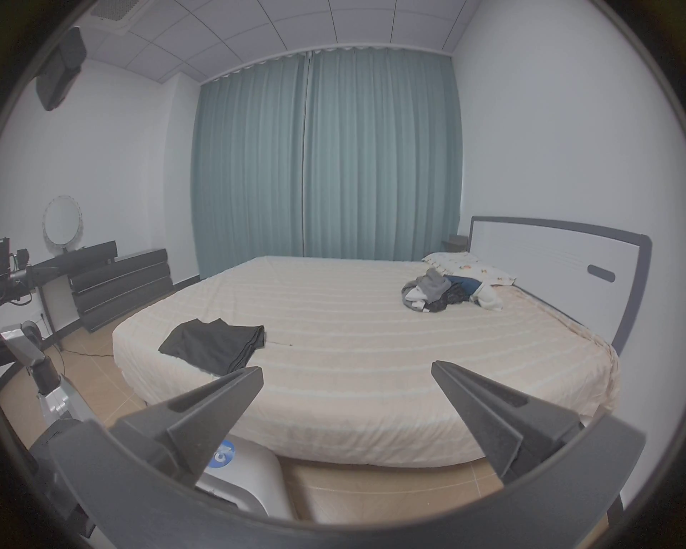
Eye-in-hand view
Estimate depth: point (x=439, y=141). (in meters) Round it. Tell me briefly.
About 1.5 metres from the camera.
Does point (x=287, y=233) lie farther from the camera than point (x=176, y=319)?
Yes.
Judging from the image, how far is point (x=176, y=319) from point (x=388, y=243)? (in meters) Round it. Tell me briefly.
Looks like 1.8 metres.
Please report the distance between the lens and point (x=355, y=123). (in meters) Round it. Tell me briefly.
Depth: 1.6 metres.
